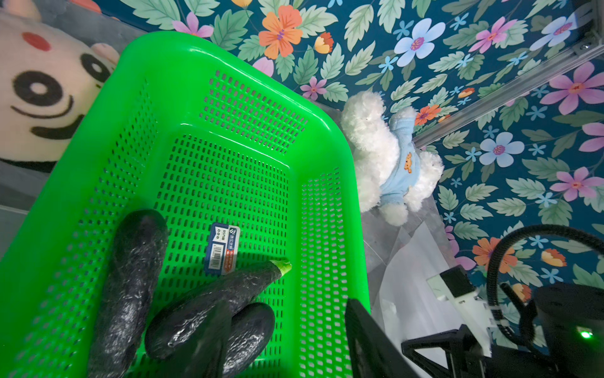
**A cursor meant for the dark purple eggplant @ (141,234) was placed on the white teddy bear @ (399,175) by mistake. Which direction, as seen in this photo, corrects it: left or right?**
left

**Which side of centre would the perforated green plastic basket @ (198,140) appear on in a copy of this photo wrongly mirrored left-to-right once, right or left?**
right

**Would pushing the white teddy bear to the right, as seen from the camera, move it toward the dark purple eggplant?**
no

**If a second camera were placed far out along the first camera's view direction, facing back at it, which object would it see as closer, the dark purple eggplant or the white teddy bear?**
the white teddy bear

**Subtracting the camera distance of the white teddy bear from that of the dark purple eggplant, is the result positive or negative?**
negative

